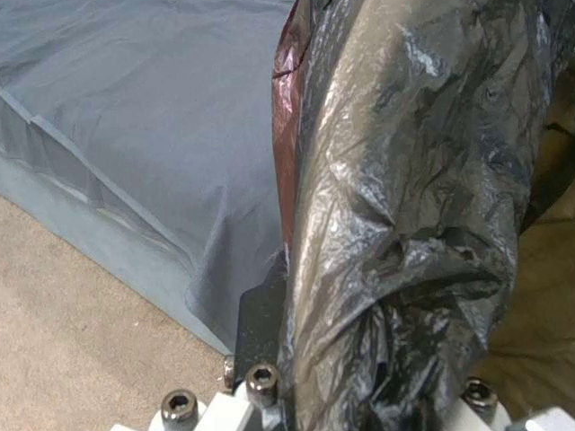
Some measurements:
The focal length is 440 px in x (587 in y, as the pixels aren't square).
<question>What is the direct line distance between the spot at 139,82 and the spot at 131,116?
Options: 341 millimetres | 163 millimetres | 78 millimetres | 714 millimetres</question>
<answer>78 millimetres</answer>
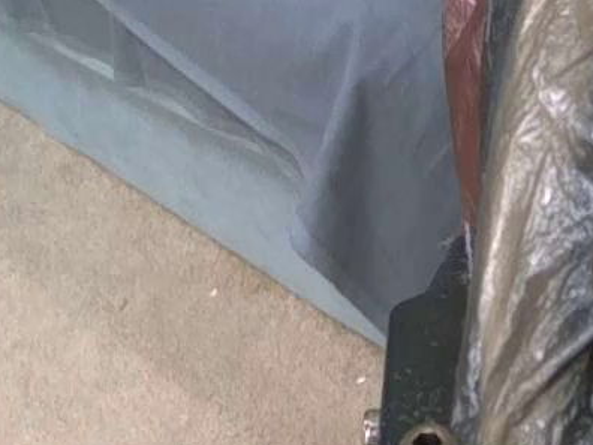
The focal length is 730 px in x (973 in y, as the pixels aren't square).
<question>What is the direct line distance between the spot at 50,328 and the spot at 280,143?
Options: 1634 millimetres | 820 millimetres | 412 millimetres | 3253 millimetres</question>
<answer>412 millimetres</answer>
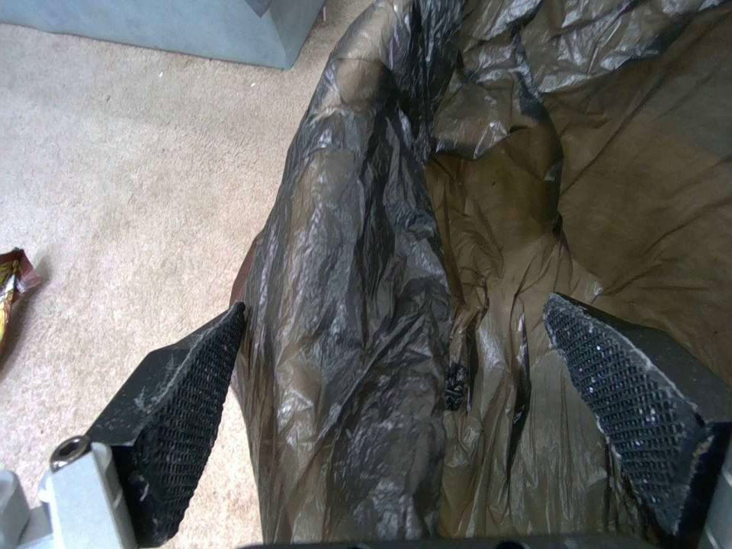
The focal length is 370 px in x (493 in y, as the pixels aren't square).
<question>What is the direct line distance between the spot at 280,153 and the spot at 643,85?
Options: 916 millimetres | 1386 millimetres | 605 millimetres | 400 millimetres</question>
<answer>400 millimetres</answer>
